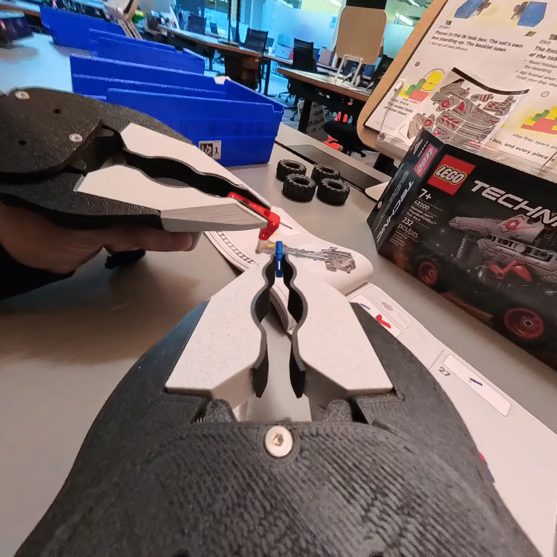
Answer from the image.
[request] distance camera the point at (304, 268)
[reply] About 11.7 centimetres.
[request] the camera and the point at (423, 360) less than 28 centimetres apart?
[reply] Yes.
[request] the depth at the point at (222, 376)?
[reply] About 6.7 centimetres.
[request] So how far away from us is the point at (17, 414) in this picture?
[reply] About 13.3 centimetres.
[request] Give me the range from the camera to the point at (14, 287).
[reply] About 16.7 centimetres.
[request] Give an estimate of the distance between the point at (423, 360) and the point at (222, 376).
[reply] About 21.2 centimetres.
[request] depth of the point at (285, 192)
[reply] About 39.4 centimetres.
